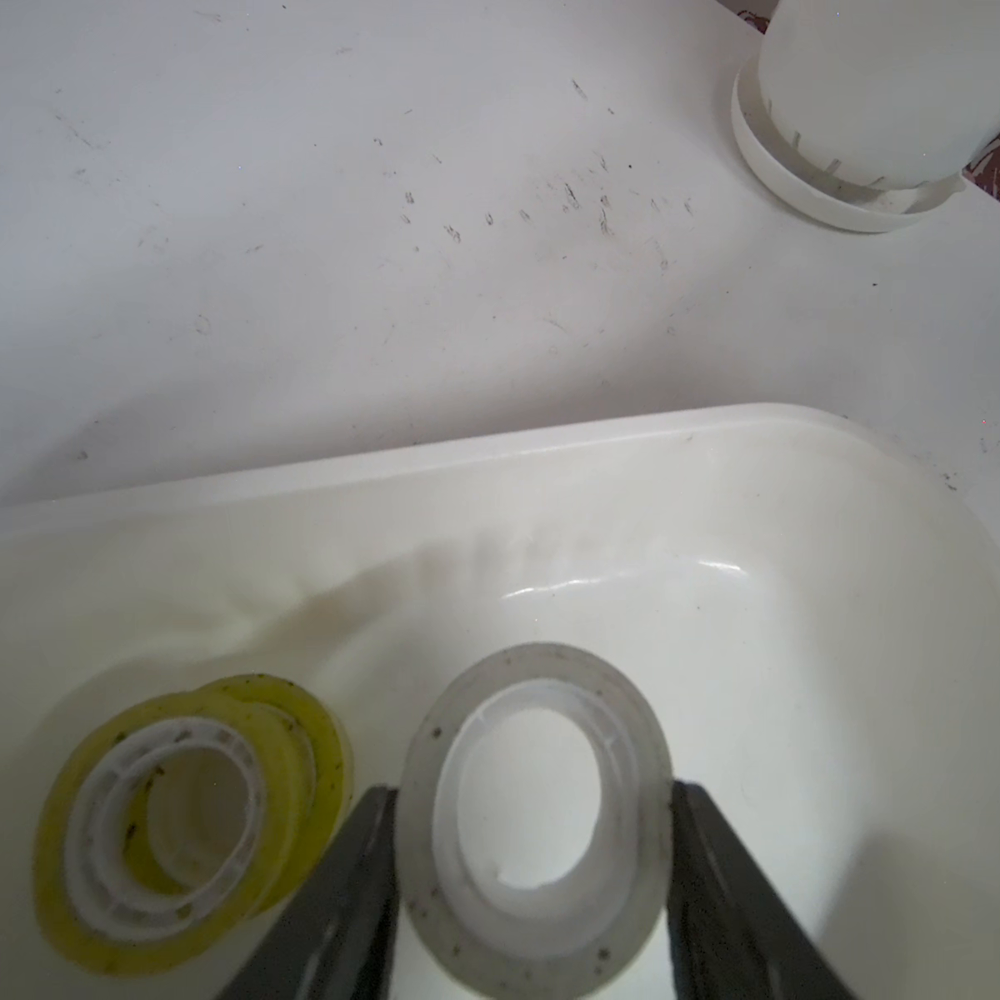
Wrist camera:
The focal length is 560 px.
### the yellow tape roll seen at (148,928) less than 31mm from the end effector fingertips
Nope.

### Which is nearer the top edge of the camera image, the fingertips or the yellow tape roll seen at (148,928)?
The fingertips.

